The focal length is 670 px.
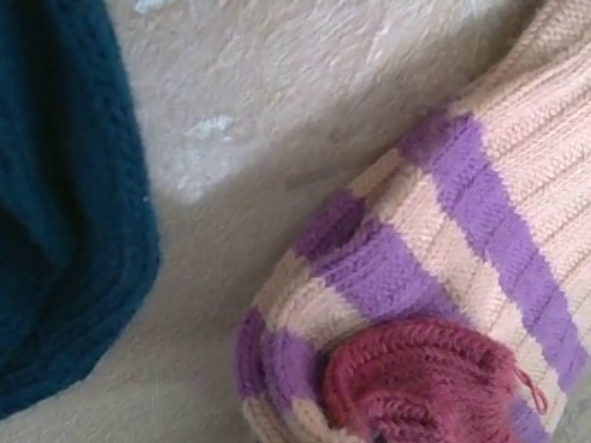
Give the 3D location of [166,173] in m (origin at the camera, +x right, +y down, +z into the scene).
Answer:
(-0.016, -0.006, 0.086)

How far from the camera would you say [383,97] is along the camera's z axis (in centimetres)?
9.7

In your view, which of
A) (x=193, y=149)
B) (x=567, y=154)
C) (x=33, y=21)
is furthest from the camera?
(x=567, y=154)

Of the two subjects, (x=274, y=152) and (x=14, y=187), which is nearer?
(x=14, y=187)

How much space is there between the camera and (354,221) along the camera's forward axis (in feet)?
0.315

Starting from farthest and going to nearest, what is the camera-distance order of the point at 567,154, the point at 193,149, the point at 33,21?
the point at 567,154, the point at 193,149, the point at 33,21

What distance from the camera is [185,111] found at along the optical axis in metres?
0.083

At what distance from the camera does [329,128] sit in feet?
0.311

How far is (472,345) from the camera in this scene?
0.331 ft

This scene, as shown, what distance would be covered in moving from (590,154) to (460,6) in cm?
3.6

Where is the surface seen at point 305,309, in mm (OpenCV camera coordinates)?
(1, 12, 91)

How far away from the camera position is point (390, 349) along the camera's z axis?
9.7 centimetres

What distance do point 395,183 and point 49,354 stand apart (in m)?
0.051

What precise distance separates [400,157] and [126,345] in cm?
4.7

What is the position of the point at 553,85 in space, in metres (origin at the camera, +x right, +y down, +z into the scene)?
(0.039, -0.021, 0.101)

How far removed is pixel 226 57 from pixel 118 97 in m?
0.027

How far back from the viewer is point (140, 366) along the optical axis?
9.9cm

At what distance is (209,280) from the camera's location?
97 millimetres

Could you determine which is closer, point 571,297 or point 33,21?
point 33,21

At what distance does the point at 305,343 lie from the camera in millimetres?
92

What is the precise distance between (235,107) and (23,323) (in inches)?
1.44
